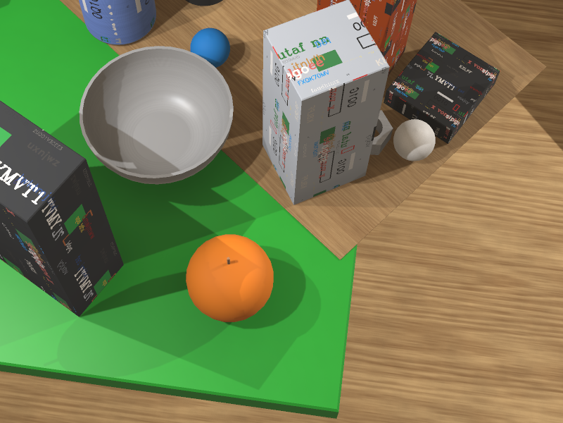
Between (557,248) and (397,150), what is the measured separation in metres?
0.919

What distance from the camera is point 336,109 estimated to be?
744 millimetres

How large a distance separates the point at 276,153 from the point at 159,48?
154 millimetres

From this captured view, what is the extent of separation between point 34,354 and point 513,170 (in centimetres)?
118.1

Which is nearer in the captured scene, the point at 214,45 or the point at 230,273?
the point at 230,273

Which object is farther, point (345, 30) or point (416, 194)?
point (416, 194)

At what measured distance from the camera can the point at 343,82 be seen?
0.713 meters

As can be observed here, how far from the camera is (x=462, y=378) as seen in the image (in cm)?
159.3

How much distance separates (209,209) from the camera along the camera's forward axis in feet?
2.861

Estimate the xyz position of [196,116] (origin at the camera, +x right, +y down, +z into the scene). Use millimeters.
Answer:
(-83, -93, 906)

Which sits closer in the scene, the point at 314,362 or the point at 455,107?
the point at 314,362

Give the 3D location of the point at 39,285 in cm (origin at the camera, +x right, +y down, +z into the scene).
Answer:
(-21.7, 6.6, 82.6)

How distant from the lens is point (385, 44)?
845 mm

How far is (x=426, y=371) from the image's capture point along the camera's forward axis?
1.597 meters

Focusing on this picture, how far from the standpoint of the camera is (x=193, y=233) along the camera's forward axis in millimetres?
861

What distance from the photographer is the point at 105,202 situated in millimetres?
872

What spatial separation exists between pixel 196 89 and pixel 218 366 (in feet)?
0.893
